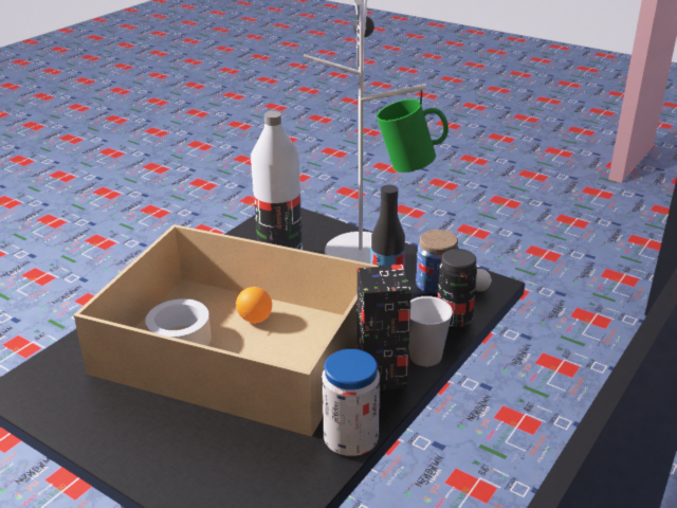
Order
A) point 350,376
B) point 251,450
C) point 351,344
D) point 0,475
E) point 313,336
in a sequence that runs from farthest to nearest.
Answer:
point 0,475, point 313,336, point 351,344, point 251,450, point 350,376

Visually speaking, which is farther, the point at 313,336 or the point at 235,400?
the point at 313,336

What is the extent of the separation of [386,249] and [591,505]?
2.191ft

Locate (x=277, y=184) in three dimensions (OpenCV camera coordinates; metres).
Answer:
(-0.111, -0.126, 1.483)

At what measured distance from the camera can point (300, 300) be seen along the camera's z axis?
58.29 inches

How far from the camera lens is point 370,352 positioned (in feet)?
4.111

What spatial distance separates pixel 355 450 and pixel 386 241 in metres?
0.390

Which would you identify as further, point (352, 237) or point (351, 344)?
point (352, 237)

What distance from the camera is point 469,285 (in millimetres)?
1381

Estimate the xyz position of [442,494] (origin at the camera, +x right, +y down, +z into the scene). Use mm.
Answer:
(292, 673, 2282)

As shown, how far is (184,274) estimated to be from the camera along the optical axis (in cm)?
155.7

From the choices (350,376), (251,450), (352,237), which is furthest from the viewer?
(352,237)

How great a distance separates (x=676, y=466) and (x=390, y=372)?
1.470 m

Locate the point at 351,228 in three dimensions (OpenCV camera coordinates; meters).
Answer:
(0.028, -0.055, 1.729)

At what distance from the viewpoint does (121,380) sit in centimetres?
131.3

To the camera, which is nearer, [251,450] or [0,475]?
[251,450]

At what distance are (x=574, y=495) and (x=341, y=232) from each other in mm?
1049

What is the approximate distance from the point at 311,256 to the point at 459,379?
140.8cm

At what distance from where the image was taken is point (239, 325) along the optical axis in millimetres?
1440

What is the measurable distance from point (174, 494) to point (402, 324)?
16.07 inches

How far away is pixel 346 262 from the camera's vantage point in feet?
4.592

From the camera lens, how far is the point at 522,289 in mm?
1545

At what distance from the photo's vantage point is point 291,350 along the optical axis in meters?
1.379
